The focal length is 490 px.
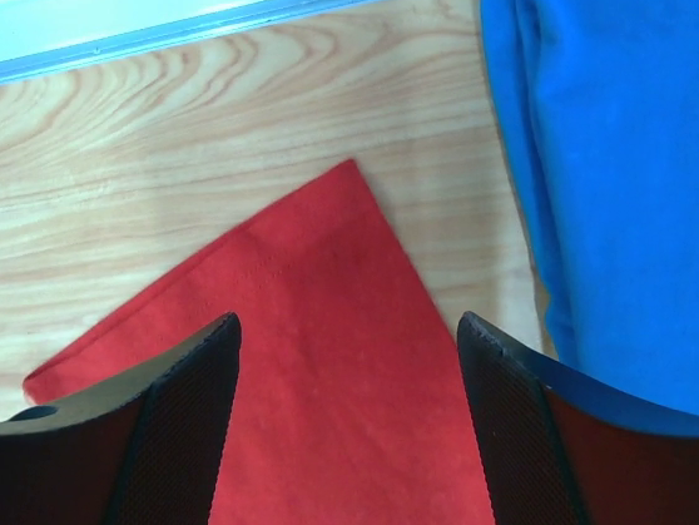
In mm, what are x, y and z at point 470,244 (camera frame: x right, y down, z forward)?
(43, -6, 173)

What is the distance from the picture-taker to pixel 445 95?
169 mm

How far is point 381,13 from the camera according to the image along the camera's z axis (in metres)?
0.169

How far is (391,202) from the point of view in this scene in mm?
175

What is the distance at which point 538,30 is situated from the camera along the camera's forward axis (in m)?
0.140

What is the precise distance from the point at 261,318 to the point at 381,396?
5.4 centimetres

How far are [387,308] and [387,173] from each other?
0.049 metres

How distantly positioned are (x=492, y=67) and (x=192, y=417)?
137 mm

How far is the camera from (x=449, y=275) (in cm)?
17.5

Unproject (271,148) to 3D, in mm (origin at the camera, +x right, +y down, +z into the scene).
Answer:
(-29, -42, 179)

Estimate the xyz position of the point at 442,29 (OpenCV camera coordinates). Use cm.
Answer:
(3.2, -8.1, 16.7)

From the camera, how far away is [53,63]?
19.2 cm

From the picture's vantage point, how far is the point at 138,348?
0.194m

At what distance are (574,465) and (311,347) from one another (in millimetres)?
120

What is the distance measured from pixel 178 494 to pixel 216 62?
0.477 ft

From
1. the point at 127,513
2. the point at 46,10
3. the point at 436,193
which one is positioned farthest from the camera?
the point at 46,10

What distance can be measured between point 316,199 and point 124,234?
0.256ft

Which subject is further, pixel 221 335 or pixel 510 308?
pixel 510 308

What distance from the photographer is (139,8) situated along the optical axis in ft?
0.618

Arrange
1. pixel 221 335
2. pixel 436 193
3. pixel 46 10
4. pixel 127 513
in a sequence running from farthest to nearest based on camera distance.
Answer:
1. pixel 46 10
2. pixel 436 193
3. pixel 221 335
4. pixel 127 513

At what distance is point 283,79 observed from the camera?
17.6 centimetres

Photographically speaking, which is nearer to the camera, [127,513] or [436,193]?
[127,513]

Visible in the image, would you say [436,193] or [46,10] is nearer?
[436,193]
